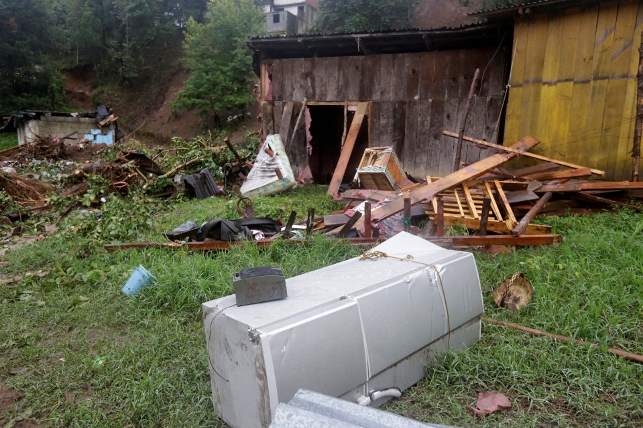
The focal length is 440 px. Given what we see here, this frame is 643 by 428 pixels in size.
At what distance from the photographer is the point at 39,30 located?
2796cm

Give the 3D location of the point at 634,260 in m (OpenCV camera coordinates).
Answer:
(3.07, 0.45, 4.29)

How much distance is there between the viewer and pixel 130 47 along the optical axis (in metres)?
30.9

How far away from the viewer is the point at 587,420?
2.52 m

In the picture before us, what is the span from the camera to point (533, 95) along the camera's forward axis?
756cm

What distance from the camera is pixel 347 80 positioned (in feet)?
32.9

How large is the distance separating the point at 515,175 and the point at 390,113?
11.3ft

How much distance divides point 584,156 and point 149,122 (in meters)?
27.9

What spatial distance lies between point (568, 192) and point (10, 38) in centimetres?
3194

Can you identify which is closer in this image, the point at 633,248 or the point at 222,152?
the point at 633,248

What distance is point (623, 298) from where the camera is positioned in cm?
366

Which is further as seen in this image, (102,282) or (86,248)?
(86,248)

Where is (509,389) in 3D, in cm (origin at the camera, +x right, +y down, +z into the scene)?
(122, 114, 283)

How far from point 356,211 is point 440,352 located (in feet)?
9.25

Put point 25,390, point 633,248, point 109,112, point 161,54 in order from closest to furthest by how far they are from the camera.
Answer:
point 25,390, point 633,248, point 109,112, point 161,54

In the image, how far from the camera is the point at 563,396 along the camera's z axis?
8.87ft

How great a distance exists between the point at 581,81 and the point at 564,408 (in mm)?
6186

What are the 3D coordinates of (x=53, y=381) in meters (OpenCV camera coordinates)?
(-1.97, 1.23, 3.21)

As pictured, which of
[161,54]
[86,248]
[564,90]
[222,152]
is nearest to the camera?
[86,248]

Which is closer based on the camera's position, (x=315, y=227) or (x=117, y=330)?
(x=117, y=330)

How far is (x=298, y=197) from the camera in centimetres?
917

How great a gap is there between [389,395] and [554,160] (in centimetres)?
594

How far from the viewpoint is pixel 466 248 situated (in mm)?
5001
